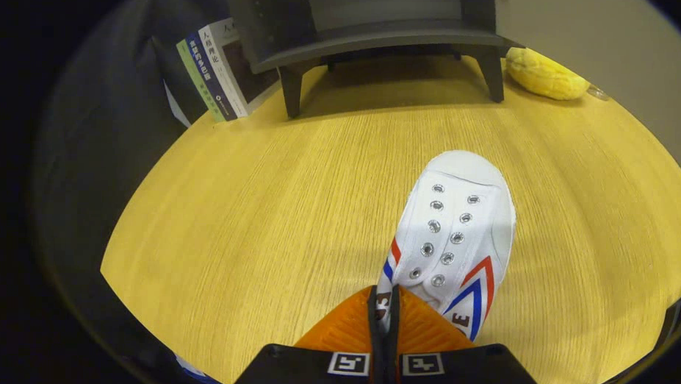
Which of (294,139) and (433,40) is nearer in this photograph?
(433,40)

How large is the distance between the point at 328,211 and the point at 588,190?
27.5cm

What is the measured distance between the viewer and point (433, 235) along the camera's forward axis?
0.389 feet

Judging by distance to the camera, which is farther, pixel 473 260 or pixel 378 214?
pixel 378 214

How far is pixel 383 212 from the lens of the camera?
207 millimetres

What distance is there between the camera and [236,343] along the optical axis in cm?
16.5

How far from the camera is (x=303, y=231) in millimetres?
221

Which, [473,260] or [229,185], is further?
[229,185]

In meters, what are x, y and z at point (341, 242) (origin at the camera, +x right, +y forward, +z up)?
(0.000, 0.201, -0.049)

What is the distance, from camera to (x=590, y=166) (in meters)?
0.163

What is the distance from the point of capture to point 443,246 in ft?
0.380

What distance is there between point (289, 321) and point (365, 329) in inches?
4.15

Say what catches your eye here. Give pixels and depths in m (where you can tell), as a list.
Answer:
- grey cabinet (368, 1)
- wooden table (243, 229): 0.246 m
- white shoe (460, 229)

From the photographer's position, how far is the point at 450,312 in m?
0.107

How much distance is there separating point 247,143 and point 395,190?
26.5 cm

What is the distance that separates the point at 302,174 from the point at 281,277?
13.1 cm

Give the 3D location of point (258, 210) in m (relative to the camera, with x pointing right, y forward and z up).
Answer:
(-0.092, 0.257, -0.022)

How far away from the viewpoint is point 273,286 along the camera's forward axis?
0.632ft
